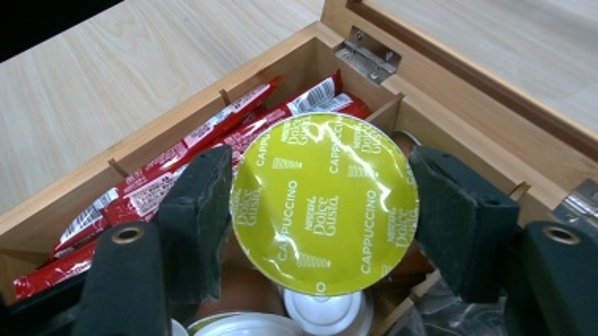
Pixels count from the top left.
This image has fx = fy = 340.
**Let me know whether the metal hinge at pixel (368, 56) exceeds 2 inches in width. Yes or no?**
no

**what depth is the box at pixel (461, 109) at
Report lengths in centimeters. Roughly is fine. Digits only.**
17

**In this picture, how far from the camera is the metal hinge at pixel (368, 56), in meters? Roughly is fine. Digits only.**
0.20

